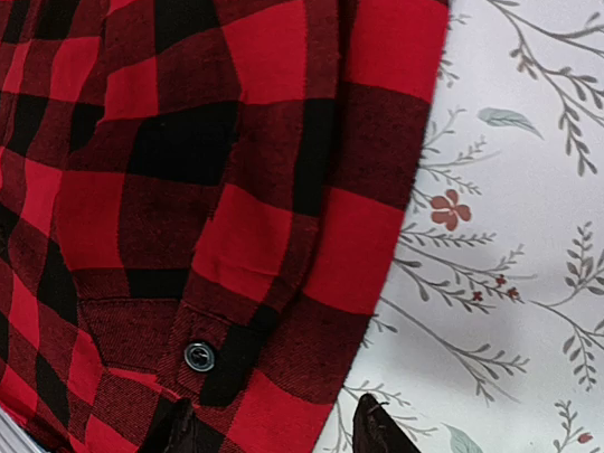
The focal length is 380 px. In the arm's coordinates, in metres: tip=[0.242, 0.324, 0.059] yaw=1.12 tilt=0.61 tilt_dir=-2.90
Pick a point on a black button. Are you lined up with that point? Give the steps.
Black button: pixel (198, 354)
Going straight down, the gripper lands at: (319, 364)
Offset right in the image ≈ -0.040 m
Offset up in the image ≈ 0.004 m
Image right, in the arm's axes = (cos(yaw), sin(yaw)) = (cos(1.12), sin(1.12)) = (0.436, 0.900)
Image up, in the arm's axes = (-sin(yaw), cos(yaw)) = (-0.900, 0.436)
Move = offset right × image right + offset up × image up = -0.040 × (0.436, 0.900) + 0.004 × (-0.900, 0.436) = (-0.021, -0.034) m
Goal = tip + move = (0.242, 0.324) + (-0.021, -0.034) = (0.221, 0.290) m
Length of the move = √((-0.021)² + (-0.034)²) = 0.040 m
Lined up (within 0.02 m)? 0.040 ≥ 0.02, so no
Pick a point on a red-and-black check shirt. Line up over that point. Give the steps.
Red-and-black check shirt: pixel (189, 141)
Going straight down, the gripper lands at: (319, 364)
Offset right in the image ≈ -0.043 m
Offset up in the image ≈ 0.082 m
Image right, in the arm's axes = (cos(yaw), sin(yaw)) = (cos(1.12), sin(1.12)) = (0.436, 0.900)
Image up, in the arm's axes = (-sin(yaw), cos(yaw)) = (-0.900, 0.436)
Move = offset right × image right + offset up × image up = -0.043 × (0.436, 0.900) + 0.082 × (-0.900, 0.436) = (-0.093, -0.003) m
Goal = tip + move = (0.242, 0.324) + (-0.093, -0.003) = (0.149, 0.321) m
Length of the move = √((-0.093)² + (-0.003)²) = 0.093 m
Lined up to begin with (within 0.02 m)? 0.093 ≥ 0.02, so no
